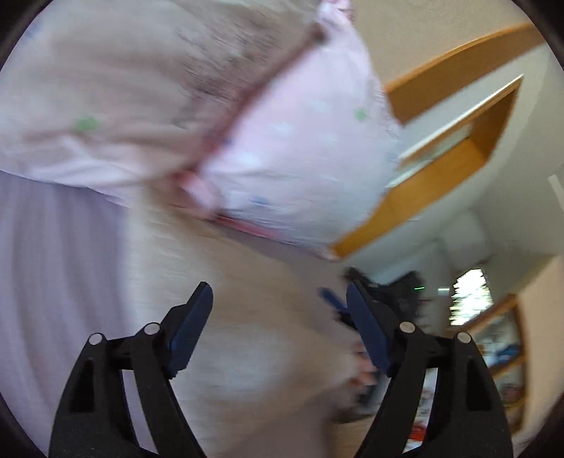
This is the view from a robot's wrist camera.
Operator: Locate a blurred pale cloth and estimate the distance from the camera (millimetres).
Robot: column 264, row 335, 263 millimetres
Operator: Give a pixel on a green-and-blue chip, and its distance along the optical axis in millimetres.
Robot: I can't answer that: there isn't a green-and-blue chip in the photo.
